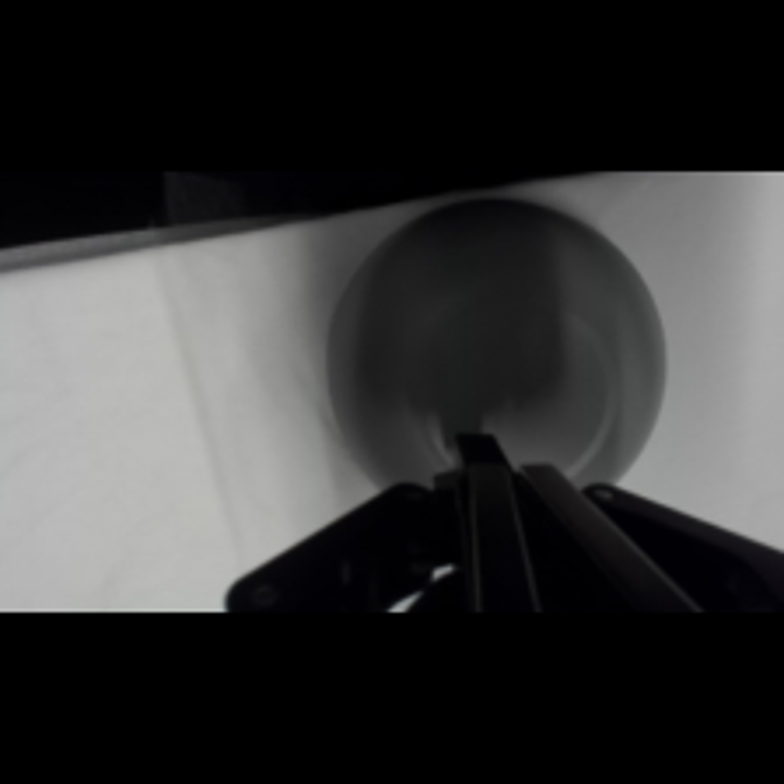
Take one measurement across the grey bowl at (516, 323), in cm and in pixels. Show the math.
True span ~ 15.5 cm
Opposite edges: (330, 343), (663, 343)
Span in the image = 663 - 330 = 333 px
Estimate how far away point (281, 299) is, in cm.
22.1
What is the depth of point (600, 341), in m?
0.18
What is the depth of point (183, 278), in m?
0.22
